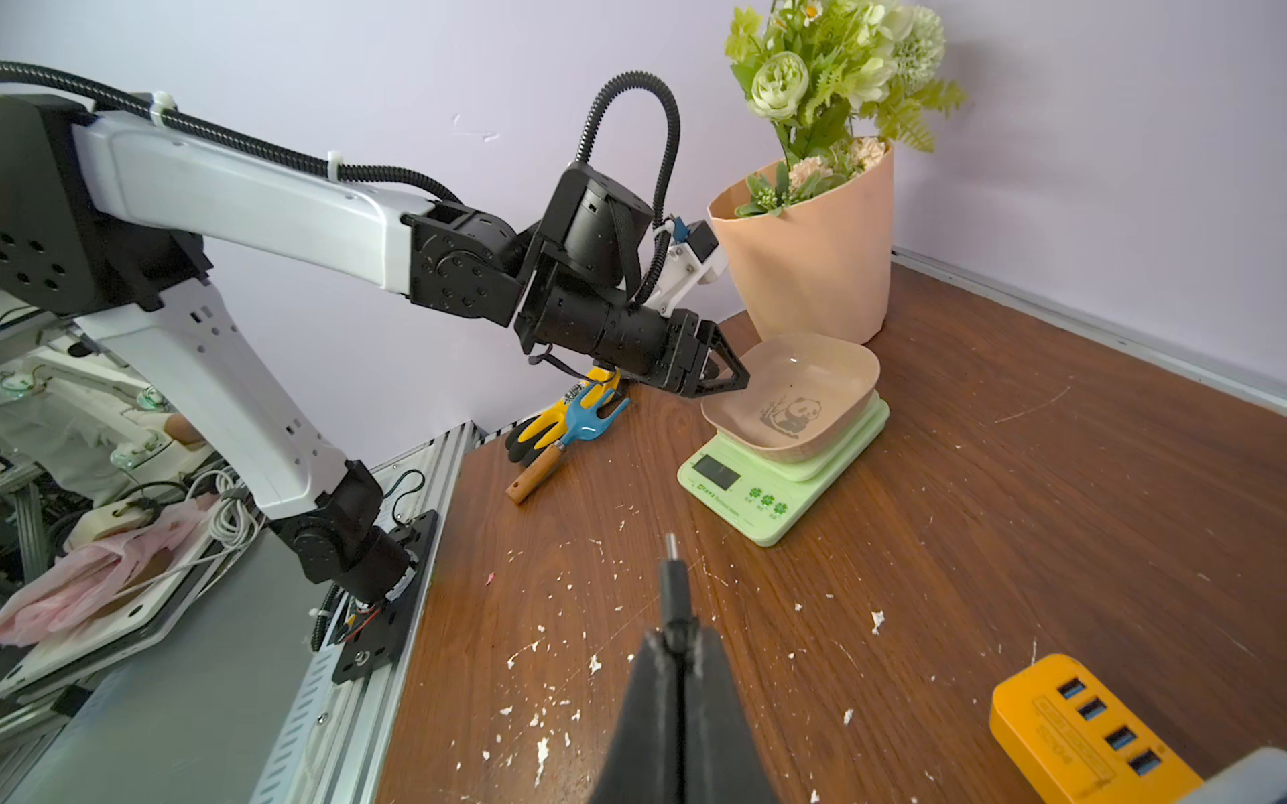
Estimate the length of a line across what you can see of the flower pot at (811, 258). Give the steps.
Actual span ≈ 16.4 cm
Edge pixels: (733, 276), (891, 242)
Apparent span = √((891 − 733)² + (276 − 242)²) = 162 px
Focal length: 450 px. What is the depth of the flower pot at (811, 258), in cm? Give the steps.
Depth = focal length × actual span / apparent span = 450 × 16.4 / 162 = 45.6 cm
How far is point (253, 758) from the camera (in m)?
0.421
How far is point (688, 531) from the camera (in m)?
0.421
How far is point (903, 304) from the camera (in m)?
0.558
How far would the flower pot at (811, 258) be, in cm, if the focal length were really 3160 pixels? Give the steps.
Depth = focal length × actual span / apparent span = 3160 × 16.4 / 162 = 319.9 cm
